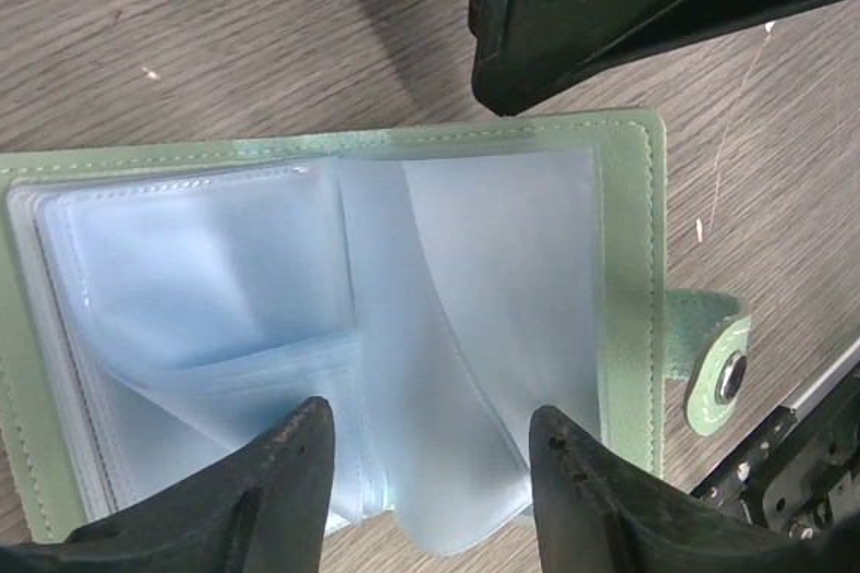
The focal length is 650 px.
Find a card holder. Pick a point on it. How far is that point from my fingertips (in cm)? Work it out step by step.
Where the fingertips would meet: at (428, 418), depth ≈ 14.9 cm
Card holder: at (328, 306), depth ≈ 15.1 cm
Ahead = object depth − fingertip depth = 15.1 − 14.9 = 0.2 cm
Right of the fingertips ≈ -2.3 cm
Down from the fingertips ≈ -2.6 cm
Straight-line distance = √(ahead² + right² + down²) = √(0.2² + (-2.3)² + (-2.6)²) = 3.5 cm
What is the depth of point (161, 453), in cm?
14.1
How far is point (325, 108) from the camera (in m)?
0.160
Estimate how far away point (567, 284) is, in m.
0.137
